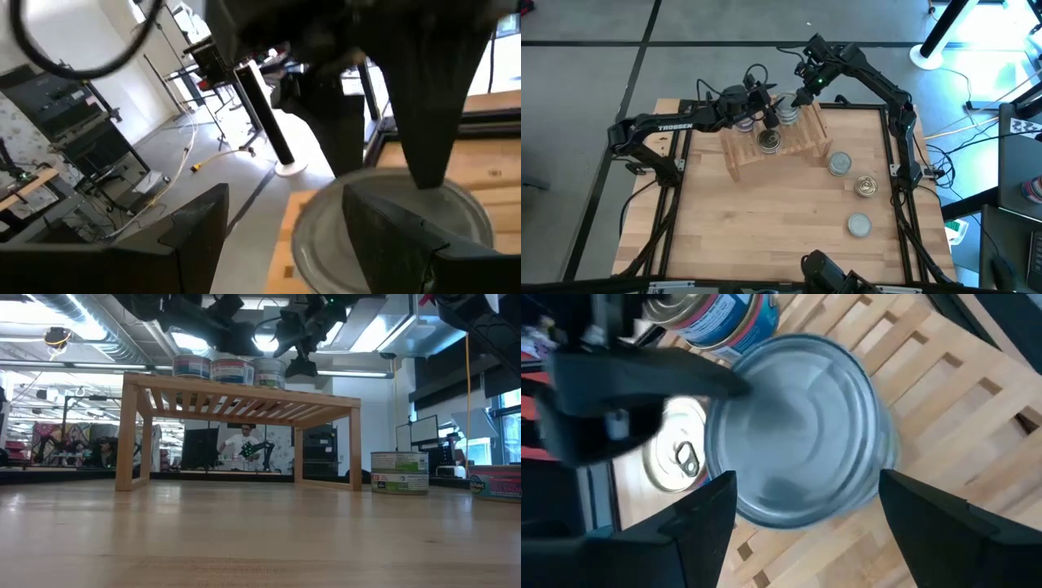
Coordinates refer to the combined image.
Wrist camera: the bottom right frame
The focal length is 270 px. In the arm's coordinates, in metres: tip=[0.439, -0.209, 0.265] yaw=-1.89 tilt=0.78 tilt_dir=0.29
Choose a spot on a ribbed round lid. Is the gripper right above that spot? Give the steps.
Ribbed round lid: pixel (798, 428)
Where the gripper would land: (810, 486)
Error right in the image ≈ -0.004 m
Error up in the image ≈ 0.025 m
Image right, in the arm's axes = (cos(yaw), sin(yaw)) = (cos(-1.89), sin(-1.89)) = (-0.314, -0.949)
Image up, in the arm's axes = (-sin(yaw), cos(yaw)) = (0.949, -0.314)
Move = error right * image right + error up * image up = -0.004 * (-0.314, -0.949) + 0.025 * (0.949, -0.314) = (0.025, -0.004) m
Goal = tip + move = (0.439, -0.209) + (0.025, -0.004) = (0.464, -0.213) m
Distance to move = sqrt(0.025^2 + (-0.004)^2) = 0.025 m
Lined up (within 0.02 m)? 0.025 >= 0.02, so no
